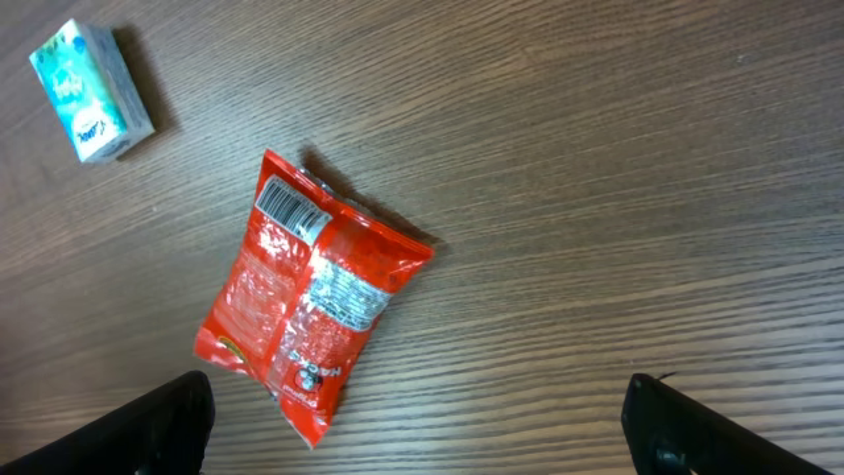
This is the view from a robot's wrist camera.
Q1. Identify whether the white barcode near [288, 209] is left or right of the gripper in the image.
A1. left

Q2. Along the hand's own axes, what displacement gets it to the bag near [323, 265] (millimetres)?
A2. left by 53, then down by 42, then forward by 136

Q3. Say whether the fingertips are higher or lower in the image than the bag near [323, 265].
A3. lower

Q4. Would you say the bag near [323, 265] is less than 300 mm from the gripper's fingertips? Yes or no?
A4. yes

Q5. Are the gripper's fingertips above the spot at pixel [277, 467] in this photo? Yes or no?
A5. yes

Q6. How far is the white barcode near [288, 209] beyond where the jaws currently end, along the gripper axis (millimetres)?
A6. 150

